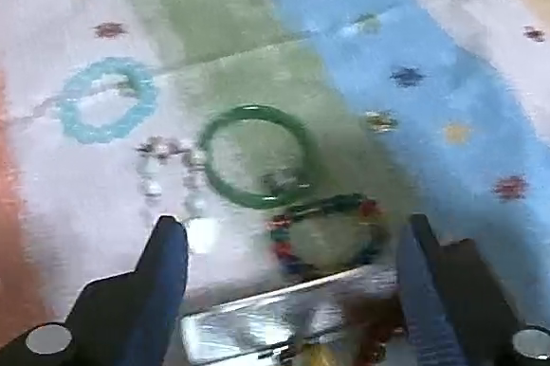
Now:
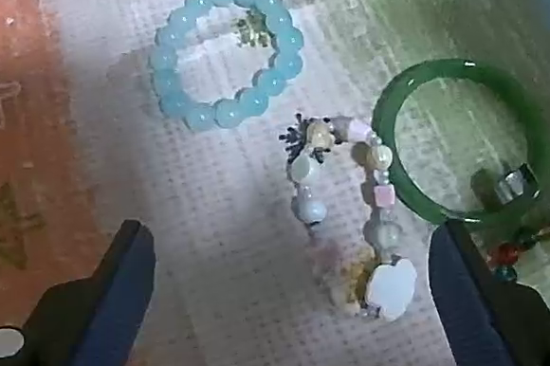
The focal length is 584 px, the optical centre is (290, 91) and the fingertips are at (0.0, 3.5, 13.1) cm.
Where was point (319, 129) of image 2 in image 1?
[161, 144]
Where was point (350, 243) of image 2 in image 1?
[176, 209]
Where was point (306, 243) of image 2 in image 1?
[148, 208]
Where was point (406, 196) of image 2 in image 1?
[215, 185]
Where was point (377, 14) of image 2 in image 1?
[208, 81]
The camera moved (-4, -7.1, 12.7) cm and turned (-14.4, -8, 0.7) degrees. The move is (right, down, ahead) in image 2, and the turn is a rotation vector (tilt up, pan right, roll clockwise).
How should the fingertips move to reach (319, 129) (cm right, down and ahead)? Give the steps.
In image 1: (161, 144)
Lens distortion: small
Corrected for the turn = (161, 144) rotated by (14.4, 8, -0.7) degrees = (244, -2)
Parallax in y = -2 - 129 = -131 px
Pixels from centre = -2 - 91 = -93 px
Depth = (focal length · move down - pixels from centre · move ahead) / parallax = (584 · (-7.1) - (-93) · 12.7) / (-131) = (-4146.4 - (-1181.1)) / (-131) = -2965.3 / (-131) = 22.6 cm
Right of the camera = (x - centre x) · depth / focal length = (319 - 290) · 22.6 / 584 = 1.1 cm
Down from the camera = (y - centre y) · depth / focal length = (129 - 91) · 22.6 / 584 = 1.5 cm
Offset = (right, down, depth) - fingertips = (1.1, 1.5, 22.6) - (0.0, 3.5, 13.1) = (1.1, -2.0, 9.5) cm
Between the fingers? no
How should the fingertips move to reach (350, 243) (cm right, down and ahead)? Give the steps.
In image 1: (176, 209)
Lens distortion: small
Corrected for the turn = (176, 209) rotated by (14.4, 8, -0.7) degrees = (261, 61)
Parallax in y = 61 - 243 = -182 px
Pixels from centre = 61 - 91 = -30 px
Depth = (focal length · move down - pixels from centre · move ahead) / parallax = (584 · (-7.1) - (-30) · 12.7) / (-182) = (-4146.4 - (-381)) / (-182) = -3765.4 / (-182) = 20.7 cm
Right of the camera = (x - centre x) · depth / focal length = (350 - 290) · 20.7 / 584 = 2.1 cm
Down from the camera = (y - centre y) · depth / focal length = (243 - 91) · 20.7 / 584 = 5.4 cm
Offset = (right, down, depth) - fingertips = (2.1, 5.4, 20.7) - (0.0, 3.5, 13.1) = (2.1, 1.9, 7.6) cm
Between the fingers? no
